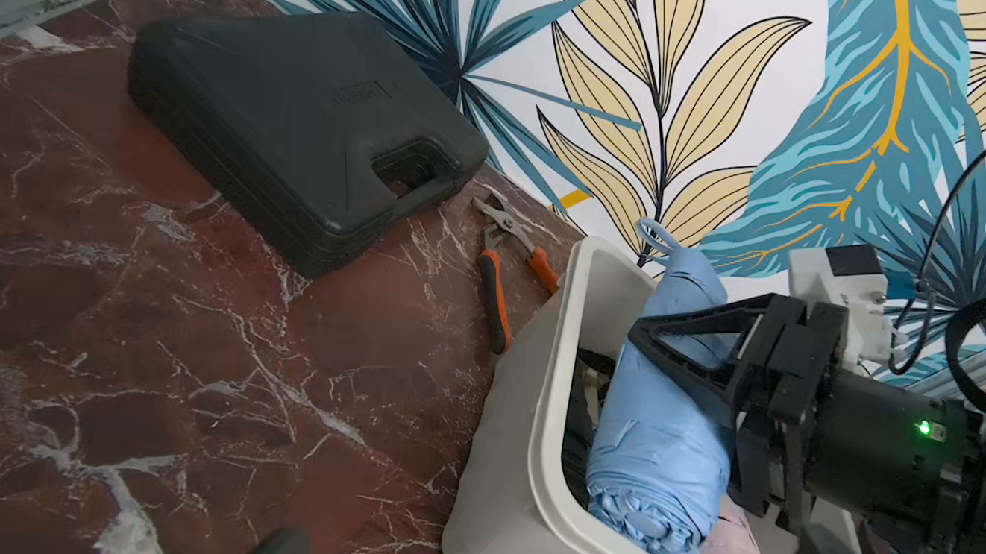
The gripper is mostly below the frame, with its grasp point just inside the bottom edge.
Say whether the arm needs to shift left or right to align with the off-white plastic storage box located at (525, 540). From what I can see, left.
how much further forward from the jaw tips to the off-white plastic storage box
I need it in cm. Something like 10.5 centimetres.
